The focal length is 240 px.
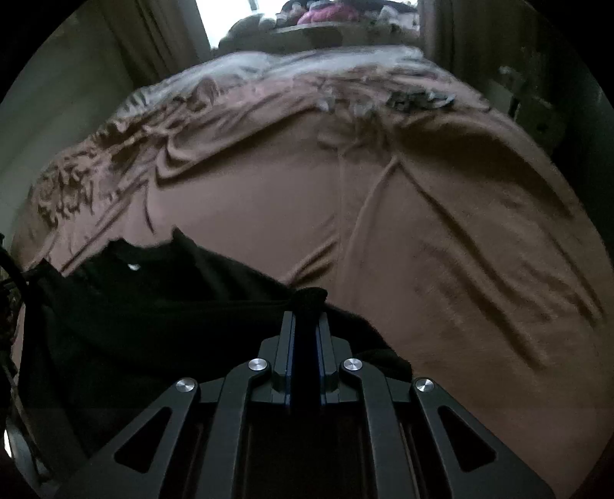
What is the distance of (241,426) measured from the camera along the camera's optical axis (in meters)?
0.052

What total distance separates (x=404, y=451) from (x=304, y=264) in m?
0.180

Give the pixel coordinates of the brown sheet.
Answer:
(422, 250)

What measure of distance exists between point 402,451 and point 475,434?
25 millimetres

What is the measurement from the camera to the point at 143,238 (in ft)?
0.915

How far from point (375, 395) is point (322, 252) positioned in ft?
0.538

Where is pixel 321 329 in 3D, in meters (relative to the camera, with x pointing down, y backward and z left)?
(0.030, -0.100, -0.007)

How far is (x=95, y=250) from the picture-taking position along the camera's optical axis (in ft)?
0.967

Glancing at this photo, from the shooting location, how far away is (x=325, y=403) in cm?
6.6

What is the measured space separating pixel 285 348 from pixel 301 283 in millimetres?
122

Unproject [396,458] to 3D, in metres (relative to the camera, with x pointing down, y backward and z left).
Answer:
(0.047, -0.040, -0.022)

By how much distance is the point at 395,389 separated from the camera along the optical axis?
7.0 cm

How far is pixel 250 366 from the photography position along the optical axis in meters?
0.077

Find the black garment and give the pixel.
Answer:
(153, 314)

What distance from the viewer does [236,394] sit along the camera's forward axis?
0.063 metres

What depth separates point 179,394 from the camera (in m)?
0.061
